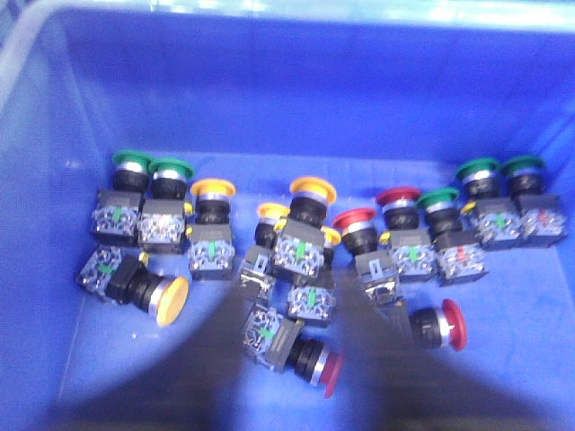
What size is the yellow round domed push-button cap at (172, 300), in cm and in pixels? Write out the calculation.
Actual size ≈ 3.8 cm
Edge pixels: (160, 325), (184, 277)
Apparent size = √((184 − 160)² + (325 − 277)²) = 54 px
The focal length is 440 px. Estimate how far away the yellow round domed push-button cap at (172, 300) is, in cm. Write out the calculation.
Distance from the camera = focal length × actual size ÷ apparent size = 440 × 3.8 ÷ 54 = 31.0 cm
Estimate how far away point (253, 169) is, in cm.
41.8
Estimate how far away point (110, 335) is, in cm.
33.7
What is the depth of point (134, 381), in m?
0.104
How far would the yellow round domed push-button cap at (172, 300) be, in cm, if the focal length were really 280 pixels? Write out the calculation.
Distance from the camera = focal length × actual size ÷ apparent size = 280 × 3.8 ÷ 54 = 19.7 cm
